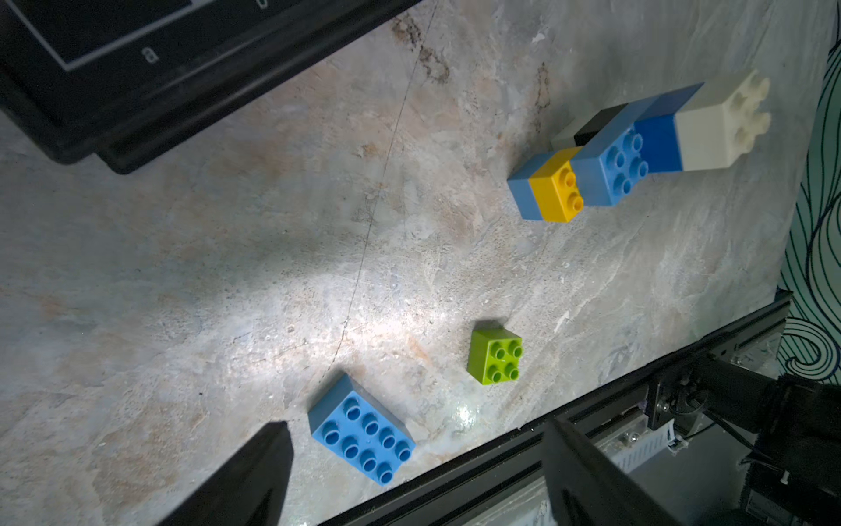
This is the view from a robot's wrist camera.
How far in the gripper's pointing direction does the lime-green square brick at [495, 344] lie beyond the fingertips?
98 millimetres
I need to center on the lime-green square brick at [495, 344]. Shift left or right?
Right
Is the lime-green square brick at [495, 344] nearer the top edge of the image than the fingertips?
Yes
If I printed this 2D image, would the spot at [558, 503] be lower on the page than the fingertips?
Yes
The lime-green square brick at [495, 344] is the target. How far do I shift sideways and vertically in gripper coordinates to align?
56 millimetres to the right; 49 millimetres down
